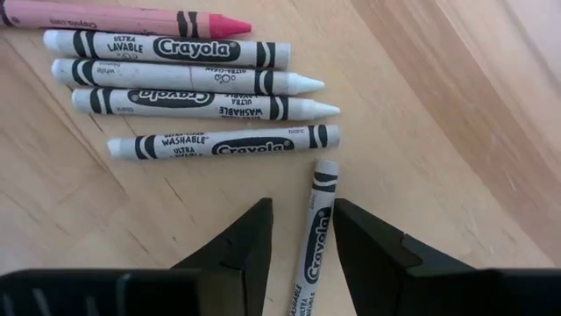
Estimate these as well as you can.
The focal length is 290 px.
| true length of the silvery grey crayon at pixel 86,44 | 81 mm |
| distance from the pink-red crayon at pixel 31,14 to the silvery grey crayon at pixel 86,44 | 19 mm |
